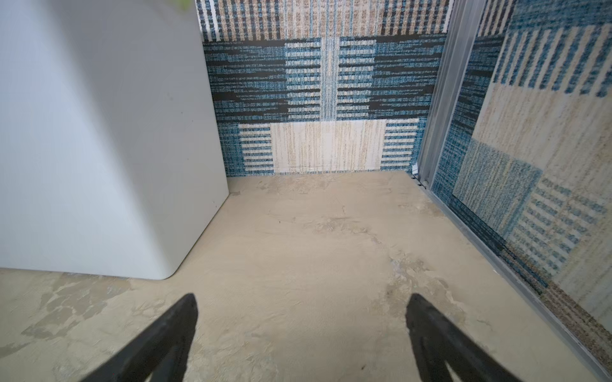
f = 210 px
### Based on this photo, what's the distance between the spot at column 86, row 316 and the spot at column 102, row 227? I need it in inches. Format: JSON
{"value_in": 3.7}

### camera to the spot at column 280, row 276 distance pls
I need it in inches. Format: JSON
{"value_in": 10.5}

### Estimate, in the real 3D scene, the distance from the spot at column 414, row 58 to the spot at column 417, row 82. I need it in inches. Format: JSON
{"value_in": 1.7}

### Distance of the spot at column 283, row 181 from the lens? I need it in inches. Format: JSON
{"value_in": 18.0}

